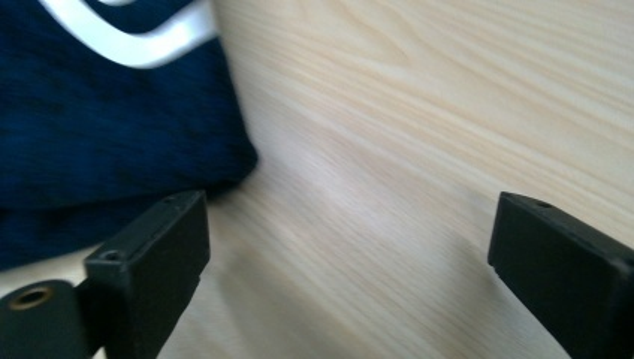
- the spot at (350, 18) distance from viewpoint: 161 mm.
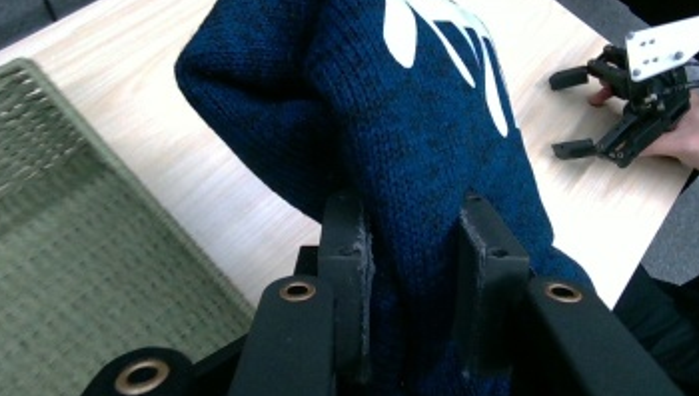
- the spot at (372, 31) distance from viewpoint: 88 mm.
